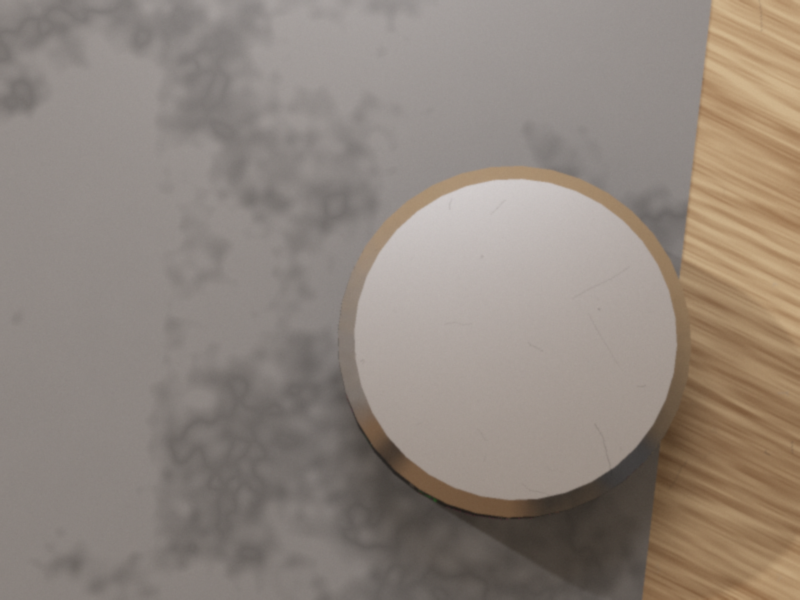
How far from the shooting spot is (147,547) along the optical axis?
513 mm

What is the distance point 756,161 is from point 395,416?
0.121 m

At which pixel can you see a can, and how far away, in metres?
[513,342], 0.485 metres

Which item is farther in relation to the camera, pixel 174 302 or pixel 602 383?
pixel 174 302

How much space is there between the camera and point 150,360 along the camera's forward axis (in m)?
0.519

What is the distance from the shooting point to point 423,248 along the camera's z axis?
487 millimetres

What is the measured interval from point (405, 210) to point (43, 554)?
127 mm

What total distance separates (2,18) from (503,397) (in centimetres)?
16.7

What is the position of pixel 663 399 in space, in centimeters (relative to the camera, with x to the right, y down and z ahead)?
(6.3, 2.4, 48.3)

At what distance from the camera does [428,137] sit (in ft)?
1.727

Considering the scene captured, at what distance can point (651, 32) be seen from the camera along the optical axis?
1.739ft

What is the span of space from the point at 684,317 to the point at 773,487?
5.8 cm

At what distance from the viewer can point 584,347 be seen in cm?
48.5

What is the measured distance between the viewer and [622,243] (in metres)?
0.488

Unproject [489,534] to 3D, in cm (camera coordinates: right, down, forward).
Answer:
(2.3, 5.9, 51.4)

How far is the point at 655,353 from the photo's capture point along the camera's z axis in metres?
0.485
